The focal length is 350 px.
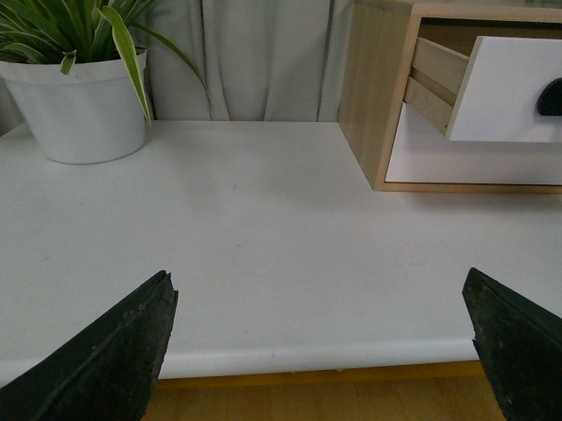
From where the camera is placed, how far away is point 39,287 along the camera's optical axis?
29.5 centimetres

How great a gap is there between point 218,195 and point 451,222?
27.6cm

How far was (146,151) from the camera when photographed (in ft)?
1.788

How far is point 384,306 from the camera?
286 millimetres

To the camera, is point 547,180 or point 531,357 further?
point 547,180

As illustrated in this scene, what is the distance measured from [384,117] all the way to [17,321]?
1.321ft

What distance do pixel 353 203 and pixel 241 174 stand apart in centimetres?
15.9

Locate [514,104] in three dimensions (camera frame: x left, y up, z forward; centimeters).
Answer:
(-18.8, 8.9, 27.9)

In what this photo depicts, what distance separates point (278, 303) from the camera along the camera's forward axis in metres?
0.286

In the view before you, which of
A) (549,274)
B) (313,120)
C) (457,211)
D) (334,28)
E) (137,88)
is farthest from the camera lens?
(313,120)

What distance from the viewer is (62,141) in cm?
46.2

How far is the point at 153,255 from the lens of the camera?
13.15 inches

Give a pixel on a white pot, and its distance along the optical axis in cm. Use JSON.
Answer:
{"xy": [82, 101], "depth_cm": 42.6}

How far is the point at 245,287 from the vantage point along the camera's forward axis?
301mm

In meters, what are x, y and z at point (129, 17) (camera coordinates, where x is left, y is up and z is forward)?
(0.207, 0.272, 0.476)

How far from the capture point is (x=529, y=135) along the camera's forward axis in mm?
295

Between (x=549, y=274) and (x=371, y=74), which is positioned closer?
(x=549, y=274)

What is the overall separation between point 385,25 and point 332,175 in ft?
0.631
